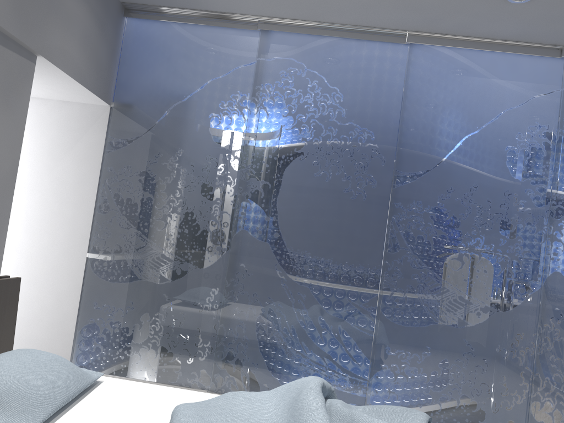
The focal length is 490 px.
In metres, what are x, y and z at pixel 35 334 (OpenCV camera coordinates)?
(-1.79, 0.89, 3.55)

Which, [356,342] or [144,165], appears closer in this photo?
[356,342]

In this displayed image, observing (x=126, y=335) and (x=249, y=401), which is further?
(x=126, y=335)

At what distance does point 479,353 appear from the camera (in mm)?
3260

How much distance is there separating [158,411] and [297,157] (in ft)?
6.56

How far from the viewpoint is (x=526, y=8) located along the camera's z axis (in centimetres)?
293

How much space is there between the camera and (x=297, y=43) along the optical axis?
11.6 feet

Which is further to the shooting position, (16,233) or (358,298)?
(16,233)

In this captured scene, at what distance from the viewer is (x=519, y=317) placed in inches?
128

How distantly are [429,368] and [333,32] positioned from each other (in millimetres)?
2428

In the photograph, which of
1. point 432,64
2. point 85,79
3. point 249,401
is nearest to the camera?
point 249,401

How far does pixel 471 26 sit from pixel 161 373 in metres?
3.18

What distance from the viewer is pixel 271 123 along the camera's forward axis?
3.49m

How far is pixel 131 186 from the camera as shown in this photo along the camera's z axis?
3.56 m

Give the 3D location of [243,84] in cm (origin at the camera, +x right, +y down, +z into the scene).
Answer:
(-28, -92, 355)

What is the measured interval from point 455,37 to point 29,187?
3.27 metres

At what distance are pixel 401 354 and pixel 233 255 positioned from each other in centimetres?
133

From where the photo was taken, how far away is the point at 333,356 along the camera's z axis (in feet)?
11.0

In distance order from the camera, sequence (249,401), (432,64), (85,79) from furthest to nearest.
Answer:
(432,64) → (85,79) → (249,401)

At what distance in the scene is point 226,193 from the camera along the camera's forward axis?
3504 millimetres

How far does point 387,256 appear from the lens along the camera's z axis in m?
3.35

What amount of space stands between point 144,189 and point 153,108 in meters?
0.60

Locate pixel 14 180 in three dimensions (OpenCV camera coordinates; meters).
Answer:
(-1.44, -0.17, 2.62)
